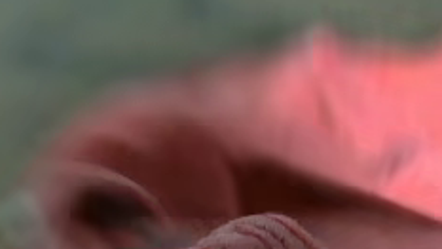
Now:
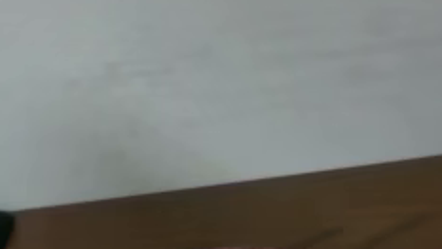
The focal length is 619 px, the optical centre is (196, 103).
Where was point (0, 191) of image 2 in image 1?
out of view
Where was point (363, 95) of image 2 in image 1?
out of view
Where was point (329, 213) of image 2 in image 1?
out of view
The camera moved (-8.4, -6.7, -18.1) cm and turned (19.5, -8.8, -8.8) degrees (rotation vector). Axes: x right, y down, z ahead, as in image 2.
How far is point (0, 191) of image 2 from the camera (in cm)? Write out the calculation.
In image 1: out of view, so can't triangulate
Depth ≈ 55.5 cm
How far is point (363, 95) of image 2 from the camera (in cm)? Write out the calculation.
In image 1: out of view, so can't triangulate
Depth ≈ 53.3 cm
